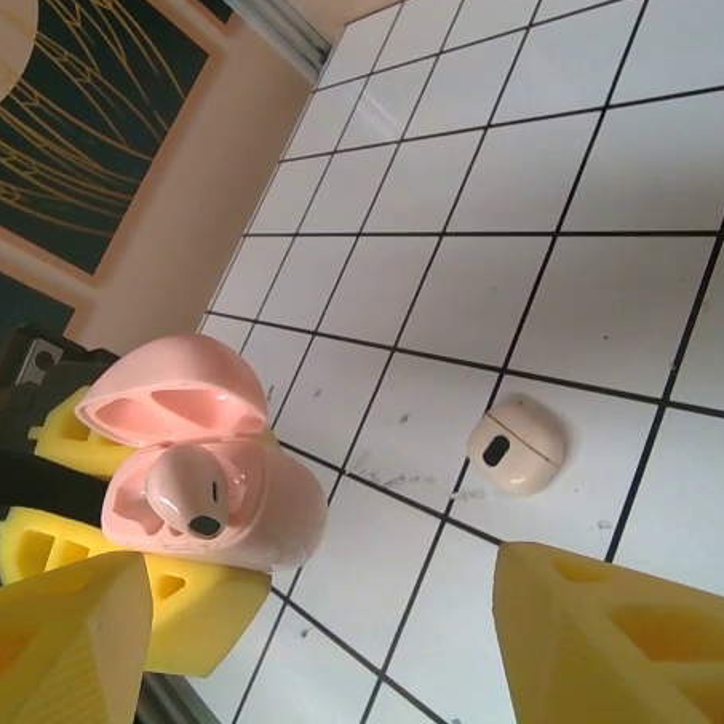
Prompt: The earbud seen at 182,497 — left of the gripper or not?
Response: Yep

Prompt: teleop check: sideways distance from claw to the case seen at 258,509? Measure in cm. Answer in a sentence.
Response: Centering the tool tip on the case seen at 258,509 calls for a sideways translation of 1.1 cm to the left.

Prompt: How far is the earbud seen at 182,497 from where the picture was taken? Measure in cm. Answer in a sentence.
Response: Judging by eye, the earbud seen at 182,497 is 11.0 cm from the camera.

Prompt: distance from camera to the case seen at 258,509? Measure in cm. Answer in a sentence.
Response: The camera is separated from the case seen at 258,509 by 11.7 cm.

